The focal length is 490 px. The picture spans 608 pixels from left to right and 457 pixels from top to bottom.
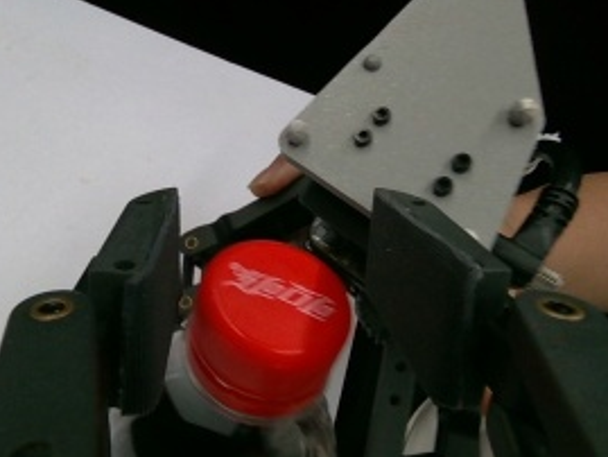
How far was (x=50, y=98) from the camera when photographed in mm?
401

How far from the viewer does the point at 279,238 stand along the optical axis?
179 mm

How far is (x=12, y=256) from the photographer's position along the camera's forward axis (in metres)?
0.294

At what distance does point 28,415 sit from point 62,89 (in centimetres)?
43.4

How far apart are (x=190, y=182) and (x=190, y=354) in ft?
1.023

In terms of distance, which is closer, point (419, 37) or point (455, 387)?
point (455, 387)

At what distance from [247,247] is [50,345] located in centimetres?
4.9

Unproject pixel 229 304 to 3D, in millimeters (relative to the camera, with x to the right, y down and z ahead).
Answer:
(-14, 14, 92)

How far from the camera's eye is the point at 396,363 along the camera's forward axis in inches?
6.19

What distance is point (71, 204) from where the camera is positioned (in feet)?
1.104

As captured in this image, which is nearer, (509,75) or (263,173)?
(509,75)

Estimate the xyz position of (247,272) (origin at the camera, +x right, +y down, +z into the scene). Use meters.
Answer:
(-0.012, 0.009, 0.098)

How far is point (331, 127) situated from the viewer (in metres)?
0.120

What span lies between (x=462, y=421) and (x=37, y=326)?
0.128 metres

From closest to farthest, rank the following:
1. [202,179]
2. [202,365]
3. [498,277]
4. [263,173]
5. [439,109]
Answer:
[498,277] < [202,365] < [439,109] < [263,173] < [202,179]

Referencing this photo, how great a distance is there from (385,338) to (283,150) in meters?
0.074

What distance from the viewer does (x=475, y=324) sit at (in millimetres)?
79

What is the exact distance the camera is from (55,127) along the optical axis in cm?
38.1

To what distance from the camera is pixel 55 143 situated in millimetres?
370

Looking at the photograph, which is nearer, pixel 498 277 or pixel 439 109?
pixel 498 277

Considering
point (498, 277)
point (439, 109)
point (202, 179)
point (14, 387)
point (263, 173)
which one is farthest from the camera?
point (202, 179)

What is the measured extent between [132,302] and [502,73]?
0.324ft

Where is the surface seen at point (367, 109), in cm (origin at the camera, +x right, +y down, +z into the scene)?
(1.5, -2.9, 12.1)
